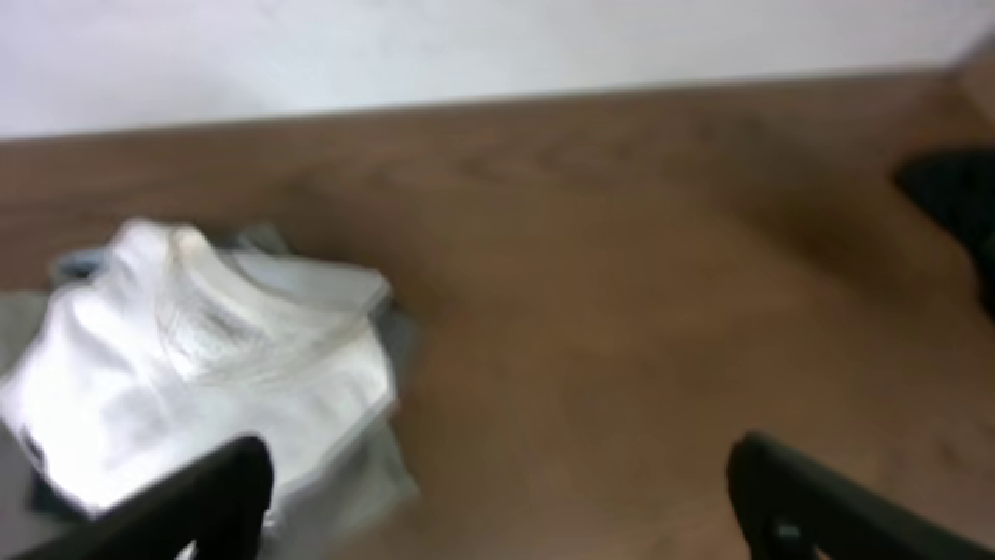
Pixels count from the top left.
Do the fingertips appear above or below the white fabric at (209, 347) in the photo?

below

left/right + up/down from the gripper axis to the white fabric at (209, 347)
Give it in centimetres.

19.9 to the left; 11.9 down

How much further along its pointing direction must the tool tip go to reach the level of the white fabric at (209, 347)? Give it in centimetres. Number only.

21.5

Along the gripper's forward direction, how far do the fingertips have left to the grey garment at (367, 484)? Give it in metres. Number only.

0.217

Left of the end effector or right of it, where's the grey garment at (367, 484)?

left

